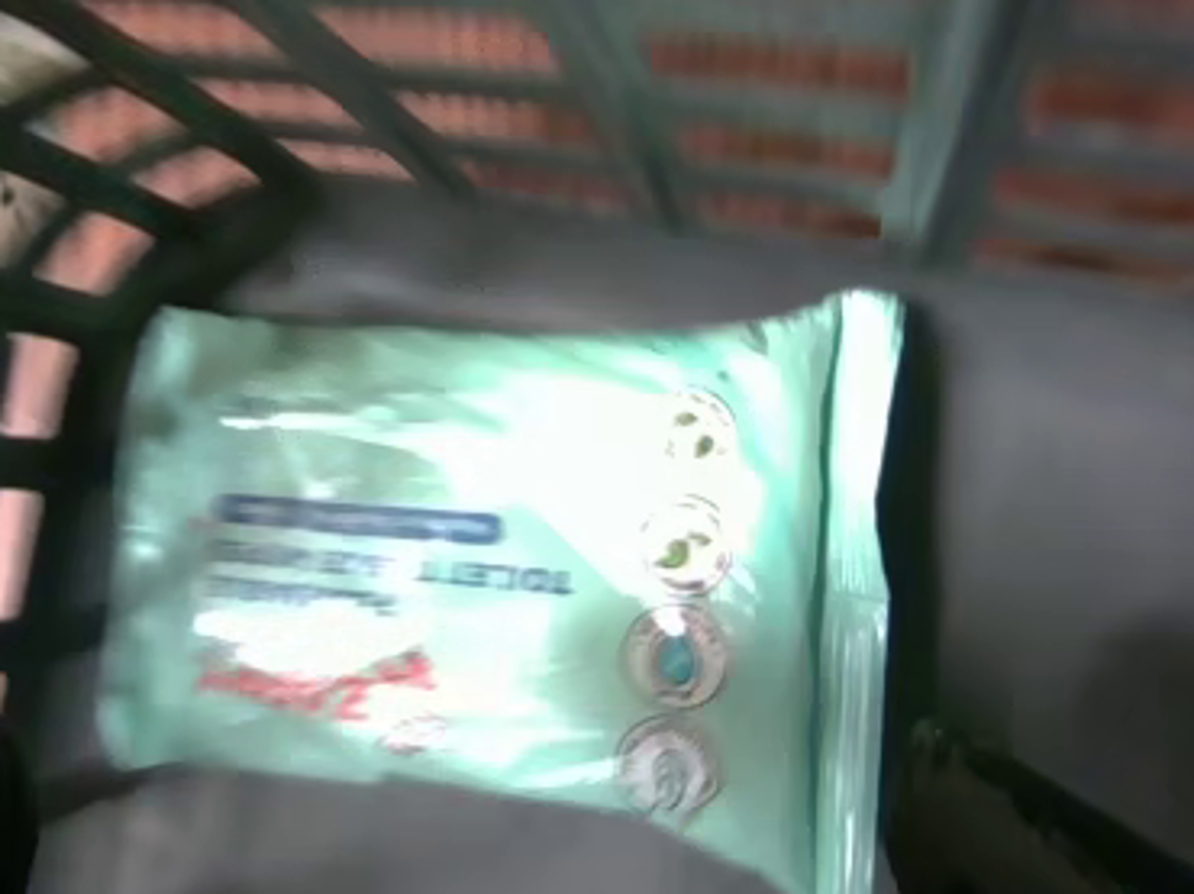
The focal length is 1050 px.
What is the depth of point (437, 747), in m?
0.159
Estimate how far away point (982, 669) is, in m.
0.152
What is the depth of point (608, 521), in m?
0.153
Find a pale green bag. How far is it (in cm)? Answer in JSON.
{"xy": [498, 556], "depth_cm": 15.8}
